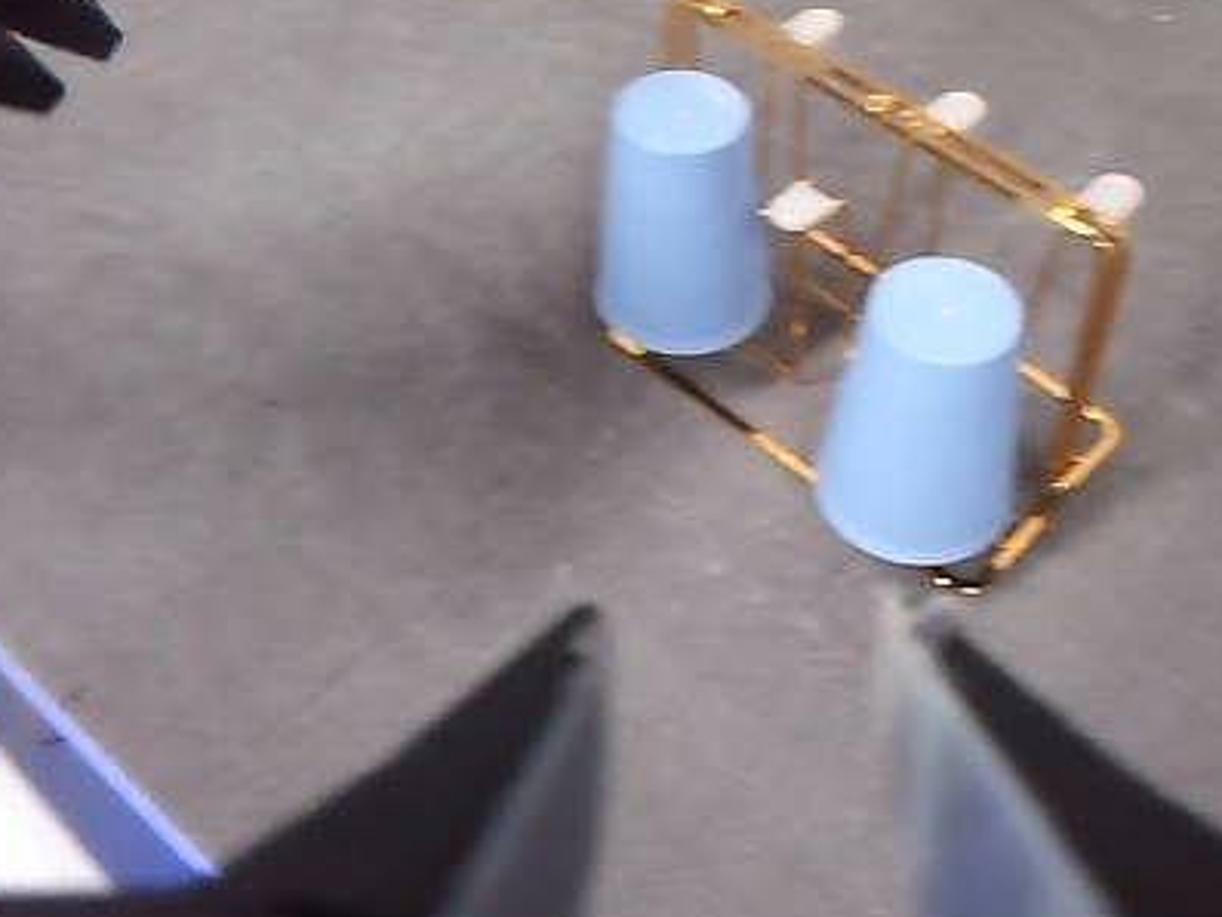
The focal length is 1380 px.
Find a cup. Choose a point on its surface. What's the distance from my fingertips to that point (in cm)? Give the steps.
Where the fingertips would meet: pixel (768, 635), depth ~ 13.4 cm
Cup: pixel (918, 450), depth ~ 51.5 cm
Ahead = object depth - fingertip depth = 51.5 - 13.4 = 38.1 cm
Right of the fingertips ~ 5.6 cm
Down from the fingertips ~ 0.5 cm
Straight-line distance = sqrt(ahead**2 + right**2 + down**2) = sqrt(38.1**2 + 5.6**2 + 0.5**2) = 38.5 cm
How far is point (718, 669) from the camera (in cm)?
56.6
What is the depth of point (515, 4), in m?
0.84
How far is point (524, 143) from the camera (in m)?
0.77
